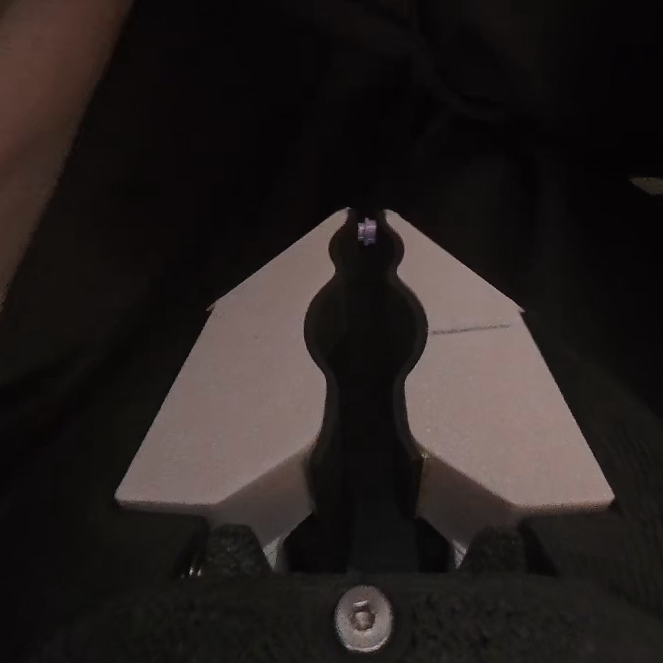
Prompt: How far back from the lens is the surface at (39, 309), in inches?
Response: about 5.3 inches

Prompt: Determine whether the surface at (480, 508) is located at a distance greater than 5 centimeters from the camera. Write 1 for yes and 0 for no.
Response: 1

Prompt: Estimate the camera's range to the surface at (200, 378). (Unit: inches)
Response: about 3.4 inches

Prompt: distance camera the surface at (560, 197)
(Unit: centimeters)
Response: about 17.8 centimeters

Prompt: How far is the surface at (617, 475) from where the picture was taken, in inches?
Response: about 2.7 inches

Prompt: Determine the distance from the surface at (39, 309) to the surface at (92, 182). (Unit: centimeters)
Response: about 3.8 centimeters

